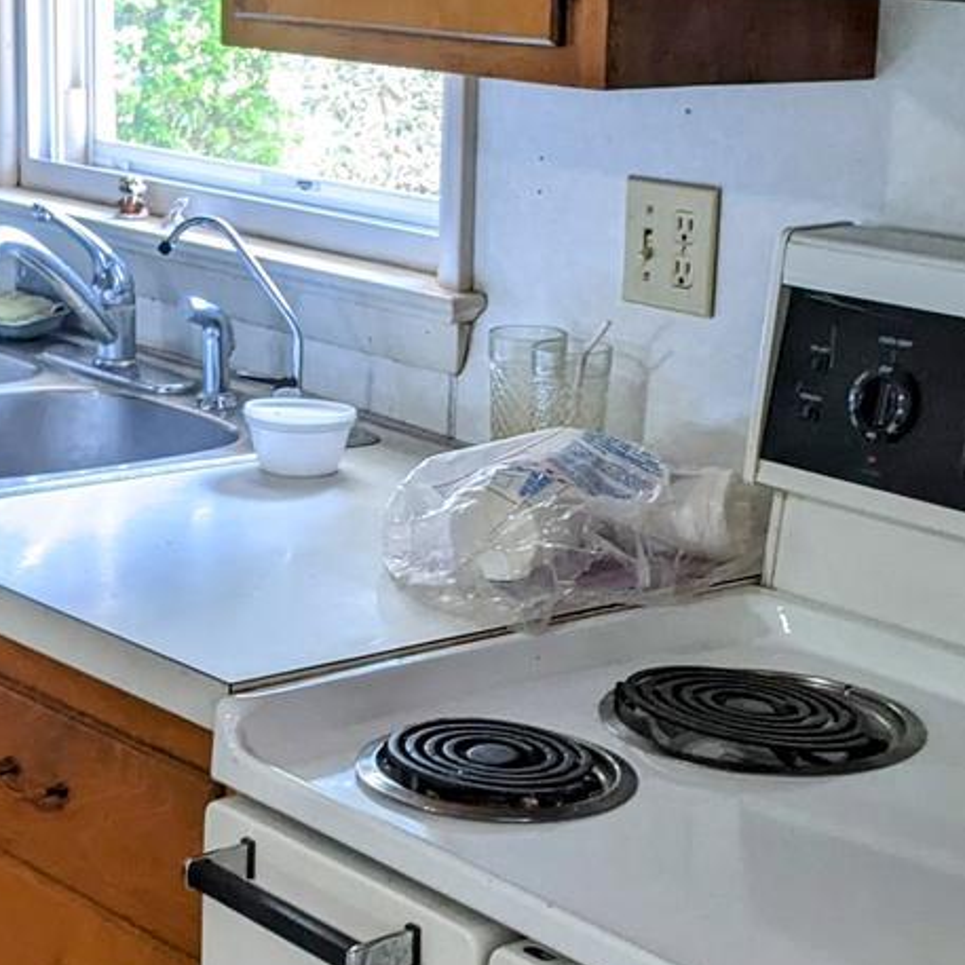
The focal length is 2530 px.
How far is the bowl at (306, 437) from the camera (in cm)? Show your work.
Edge pixels: (241, 419), (357, 419)
Real size ≈ 11.1 cm
Size in pixels = 357 - 241 = 116 px
Depth = focal length · real size / size in pixels = 2530 · 11.1 / 116 = 242.1 cm
